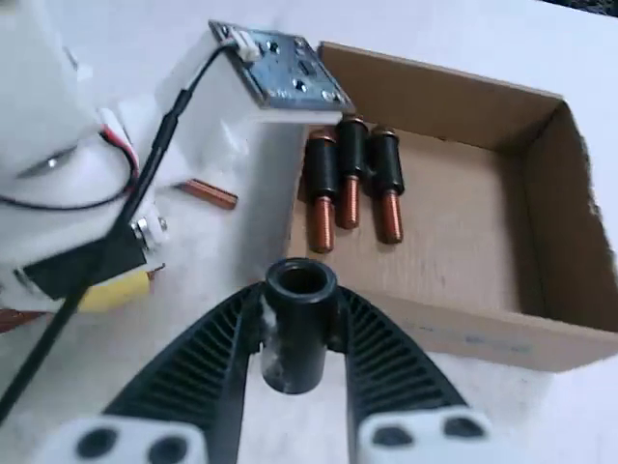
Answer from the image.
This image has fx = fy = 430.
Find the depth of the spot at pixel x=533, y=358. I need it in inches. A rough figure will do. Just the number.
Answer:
8
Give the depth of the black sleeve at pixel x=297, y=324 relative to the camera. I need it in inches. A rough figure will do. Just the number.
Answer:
5
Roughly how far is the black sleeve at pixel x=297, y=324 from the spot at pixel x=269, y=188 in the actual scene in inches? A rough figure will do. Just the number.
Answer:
6
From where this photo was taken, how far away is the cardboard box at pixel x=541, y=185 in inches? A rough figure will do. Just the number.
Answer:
11
